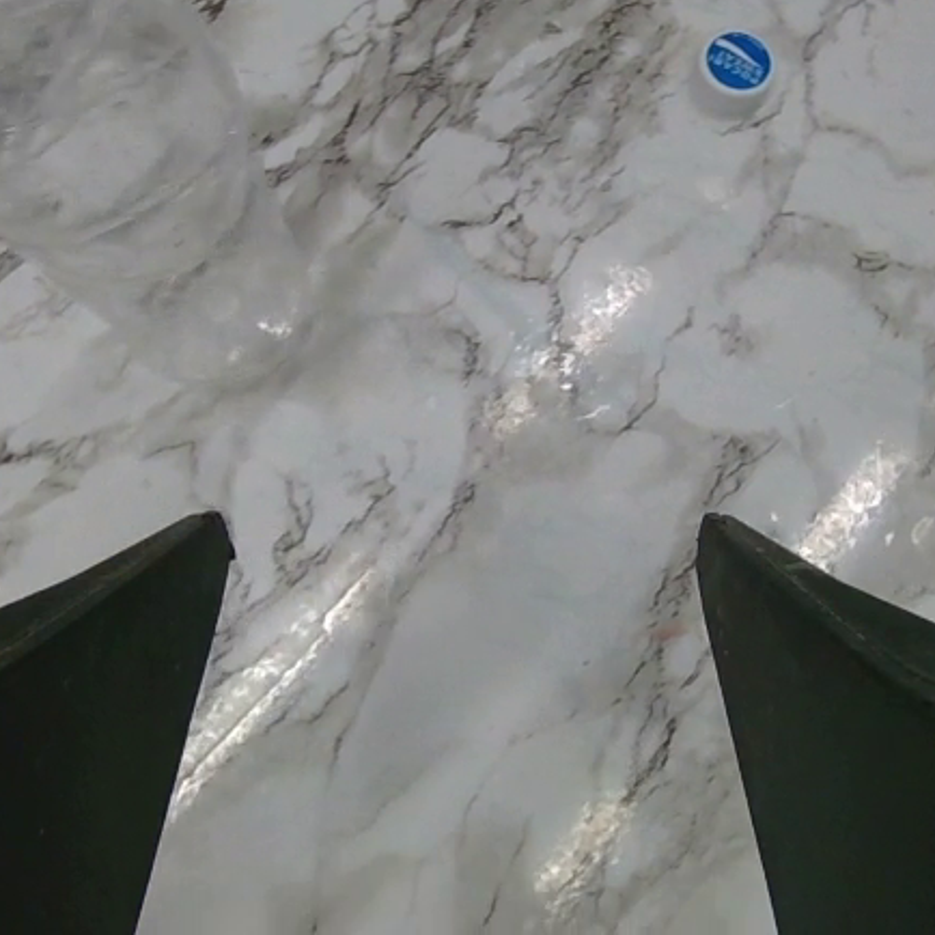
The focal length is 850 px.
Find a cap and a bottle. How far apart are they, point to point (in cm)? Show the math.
Cap: at (735, 61), depth ≈ 31.0 cm
Bottle: at (22, 46), depth ≈ 13.4 cm
Gap in the image plane ≈ 18.1 cm
Depth gap = 31.0 − 13.4 = 17.6 cm
Distance = √(gap in the image plane² + depth gap²) = √(18.1² + 17.6²) = 25.2 cm
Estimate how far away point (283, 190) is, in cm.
30.7
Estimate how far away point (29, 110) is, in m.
0.14
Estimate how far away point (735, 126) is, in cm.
32.1
